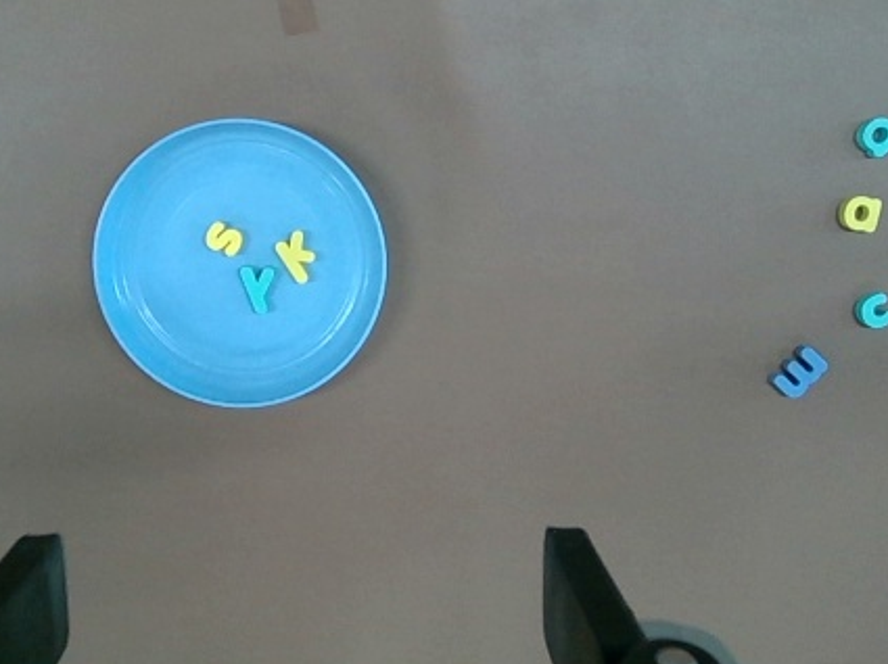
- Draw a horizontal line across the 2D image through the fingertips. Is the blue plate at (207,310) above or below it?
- above
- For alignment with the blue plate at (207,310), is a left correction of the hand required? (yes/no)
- yes
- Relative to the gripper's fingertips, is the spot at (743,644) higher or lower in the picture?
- lower
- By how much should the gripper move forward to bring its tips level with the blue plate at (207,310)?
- 40.2 cm
